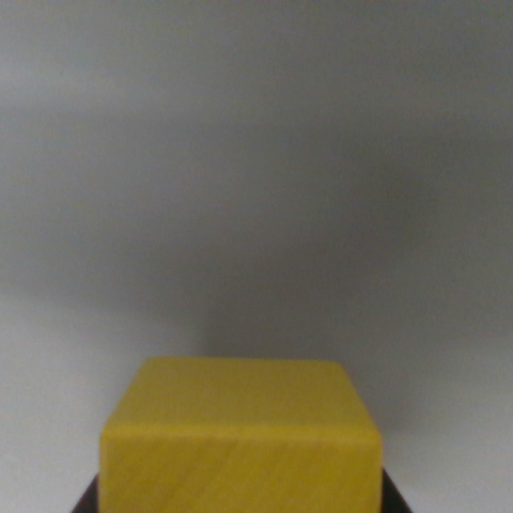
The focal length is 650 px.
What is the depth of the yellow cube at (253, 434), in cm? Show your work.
True size: about 4.2 cm
Opposite edges: (102, 434), (378, 434)
Size in pixels = 378 - 102 = 276 px
Depth = focal length * true size / size in pixels = 650 * 4.2 / 276 = 9.9 cm
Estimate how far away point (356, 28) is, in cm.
14.6
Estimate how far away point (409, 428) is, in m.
0.158
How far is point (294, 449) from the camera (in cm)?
9.8
